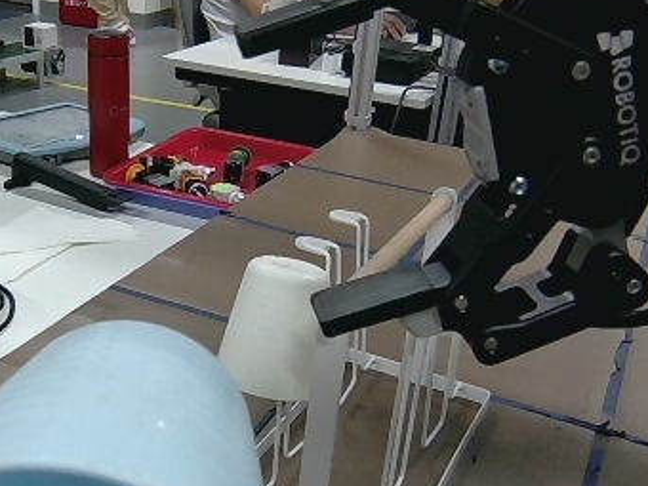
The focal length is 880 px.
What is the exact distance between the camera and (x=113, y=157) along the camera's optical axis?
1.37 meters

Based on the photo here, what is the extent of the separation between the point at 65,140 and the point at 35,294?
1.588ft

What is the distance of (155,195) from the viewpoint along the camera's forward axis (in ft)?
4.16

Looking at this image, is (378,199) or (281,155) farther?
(281,155)

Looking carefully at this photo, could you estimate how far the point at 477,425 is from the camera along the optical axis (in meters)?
0.72

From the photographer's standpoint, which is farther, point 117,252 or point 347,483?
point 117,252

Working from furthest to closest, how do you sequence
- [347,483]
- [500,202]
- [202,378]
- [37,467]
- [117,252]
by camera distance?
[117,252] > [347,483] > [500,202] > [202,378] > [37,467]

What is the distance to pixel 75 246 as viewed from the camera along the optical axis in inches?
44.67

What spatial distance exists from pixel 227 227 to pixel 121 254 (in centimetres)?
17.6

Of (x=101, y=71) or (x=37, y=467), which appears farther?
(x=101, y=71)

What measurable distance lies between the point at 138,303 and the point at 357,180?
484mm

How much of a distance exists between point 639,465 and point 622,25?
52.7cm

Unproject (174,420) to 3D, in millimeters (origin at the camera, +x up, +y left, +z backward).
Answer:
(-33, 27, -159)

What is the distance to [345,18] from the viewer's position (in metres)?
0.25

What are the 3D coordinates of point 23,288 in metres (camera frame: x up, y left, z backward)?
(-0.053, 0.355, -1.012)

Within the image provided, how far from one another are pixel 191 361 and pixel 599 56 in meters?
0.15

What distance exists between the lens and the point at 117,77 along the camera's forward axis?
1.31 m

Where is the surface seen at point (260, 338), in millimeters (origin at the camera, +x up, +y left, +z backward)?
(-61, 41, -566)

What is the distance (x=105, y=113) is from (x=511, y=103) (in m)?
1.15

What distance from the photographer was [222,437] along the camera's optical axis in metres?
0.17

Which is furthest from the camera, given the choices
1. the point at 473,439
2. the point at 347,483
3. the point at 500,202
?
the point at 473,439

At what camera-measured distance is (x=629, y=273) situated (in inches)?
11.45

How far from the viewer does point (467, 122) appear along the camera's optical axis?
0.889 feet
